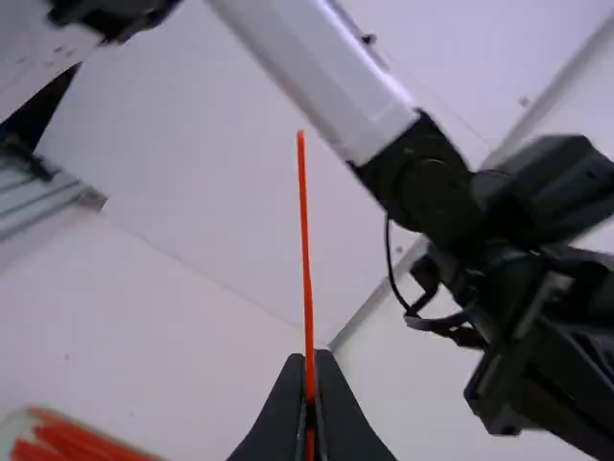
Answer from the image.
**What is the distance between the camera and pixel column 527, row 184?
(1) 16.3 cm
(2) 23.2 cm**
2

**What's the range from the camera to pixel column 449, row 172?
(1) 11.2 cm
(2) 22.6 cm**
2

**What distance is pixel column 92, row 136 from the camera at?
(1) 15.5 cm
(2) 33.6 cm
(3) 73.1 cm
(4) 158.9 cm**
3

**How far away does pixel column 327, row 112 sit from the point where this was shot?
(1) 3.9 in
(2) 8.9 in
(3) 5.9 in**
2

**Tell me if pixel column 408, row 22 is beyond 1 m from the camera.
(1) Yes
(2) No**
2

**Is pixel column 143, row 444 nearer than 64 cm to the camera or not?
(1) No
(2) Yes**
2

